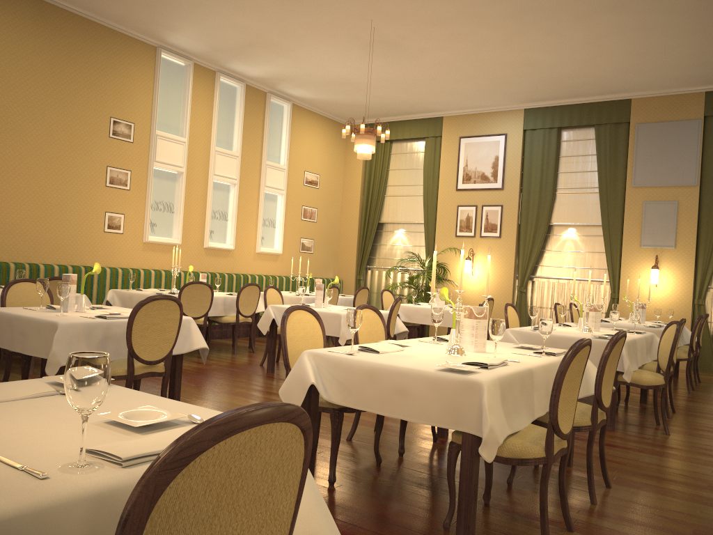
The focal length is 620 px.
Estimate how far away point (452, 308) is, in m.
3.71
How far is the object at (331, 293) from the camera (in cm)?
709.6
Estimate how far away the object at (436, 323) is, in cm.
411.5
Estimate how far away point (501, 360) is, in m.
3.39
